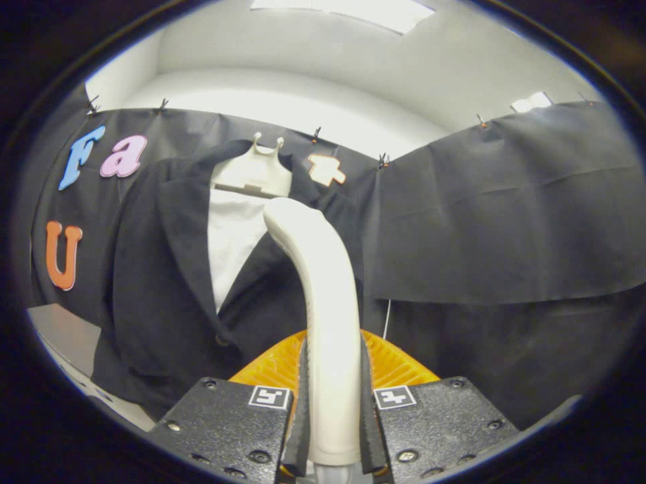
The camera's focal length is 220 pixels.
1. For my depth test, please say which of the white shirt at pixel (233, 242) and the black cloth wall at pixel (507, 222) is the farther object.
the black cloth wall
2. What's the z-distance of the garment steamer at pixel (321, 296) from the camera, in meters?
about 0.114 m
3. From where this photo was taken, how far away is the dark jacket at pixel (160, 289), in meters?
about 0.212 m
